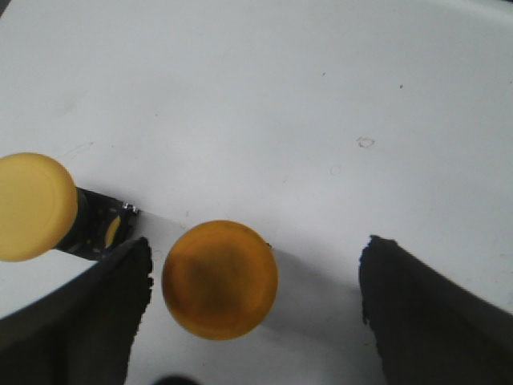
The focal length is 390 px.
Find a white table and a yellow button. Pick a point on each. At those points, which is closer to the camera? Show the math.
White table: at (280, 95), depth ≈ 22.9 cm
Yellow button: at (220, 278), depth ≈ 12.9 cm
Depths: 12.9 < 22.9
Answer: yellow button
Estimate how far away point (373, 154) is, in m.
0.218
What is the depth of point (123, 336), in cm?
10.6
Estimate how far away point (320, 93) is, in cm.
22.9
